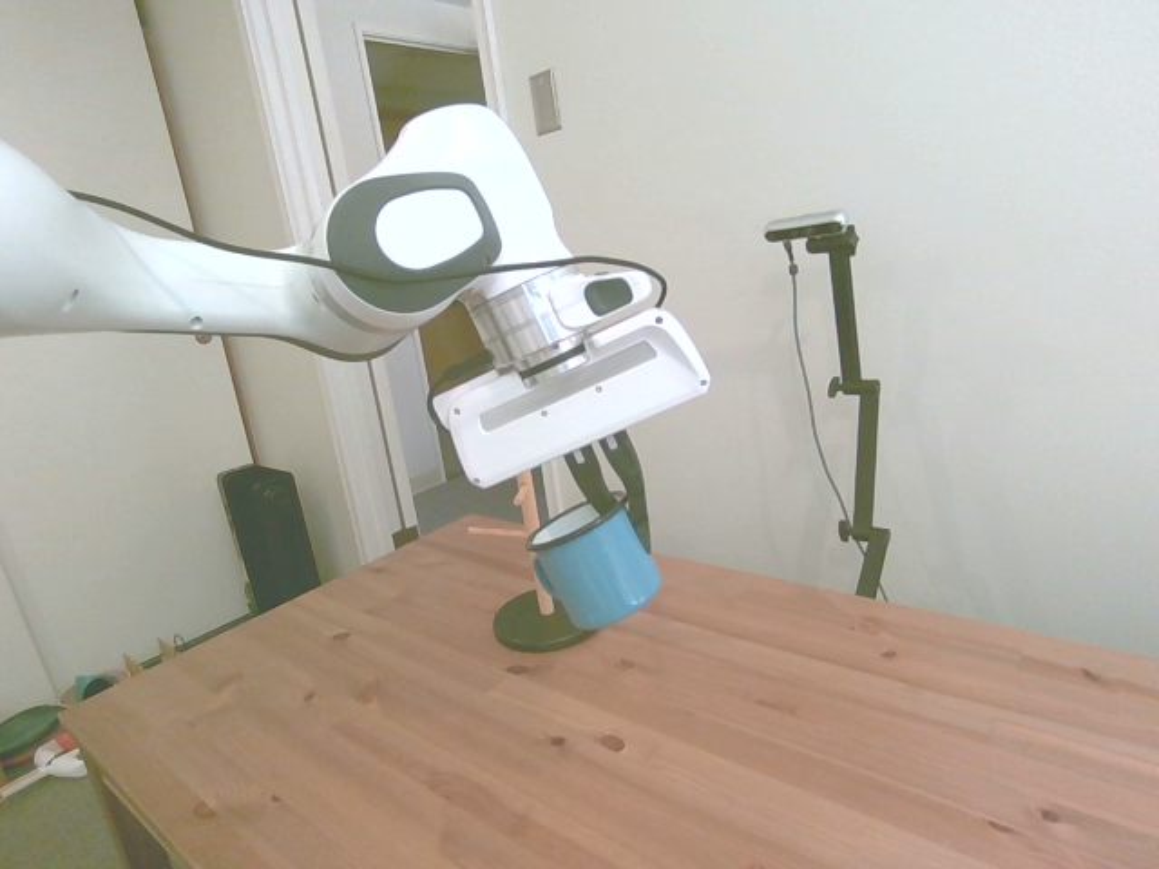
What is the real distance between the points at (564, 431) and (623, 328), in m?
0.089
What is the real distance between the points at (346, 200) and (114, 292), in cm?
14.7
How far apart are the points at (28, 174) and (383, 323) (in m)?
0.187
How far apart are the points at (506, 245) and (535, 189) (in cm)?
4.8
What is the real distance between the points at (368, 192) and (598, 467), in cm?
24.9
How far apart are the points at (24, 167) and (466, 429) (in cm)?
29.5
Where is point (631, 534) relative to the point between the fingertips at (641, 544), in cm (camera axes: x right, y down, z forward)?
-0.9, -0.9, -1.2
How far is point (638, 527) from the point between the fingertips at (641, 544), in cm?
2.1
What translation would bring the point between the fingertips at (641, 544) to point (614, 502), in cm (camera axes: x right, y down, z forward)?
-2.2, -3.4, -1.7
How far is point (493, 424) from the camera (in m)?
0.541
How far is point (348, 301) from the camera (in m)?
0.439
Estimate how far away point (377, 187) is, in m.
0.430
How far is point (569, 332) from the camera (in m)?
0.495
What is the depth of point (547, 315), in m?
0.491
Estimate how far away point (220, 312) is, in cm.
48.3
